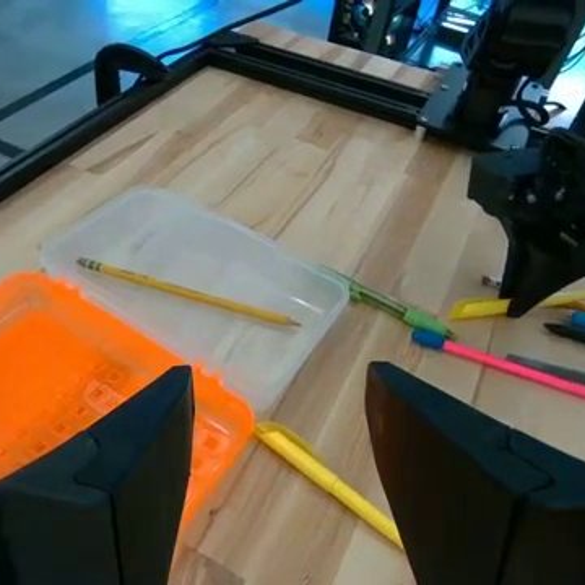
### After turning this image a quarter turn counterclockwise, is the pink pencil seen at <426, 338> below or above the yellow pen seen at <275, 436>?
above

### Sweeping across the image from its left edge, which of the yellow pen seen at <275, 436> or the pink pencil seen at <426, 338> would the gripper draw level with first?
the yellow pen

